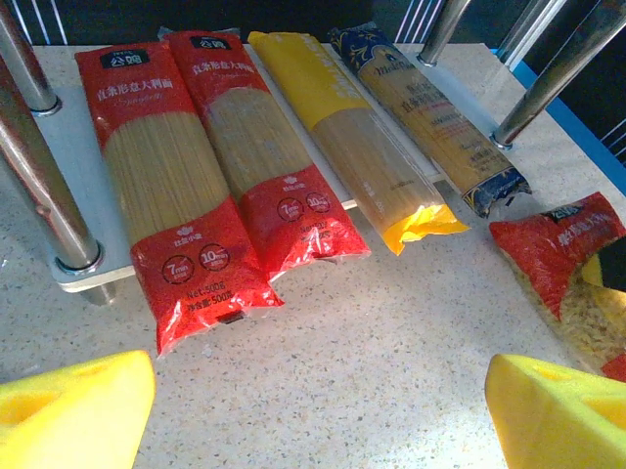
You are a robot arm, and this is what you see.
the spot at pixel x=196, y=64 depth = 36 cm
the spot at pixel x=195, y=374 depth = 30 cm
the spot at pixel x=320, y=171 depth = 36 cm
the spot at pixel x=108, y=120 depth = 31 cm
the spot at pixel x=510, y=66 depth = 78 cm
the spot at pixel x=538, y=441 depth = 7 cm
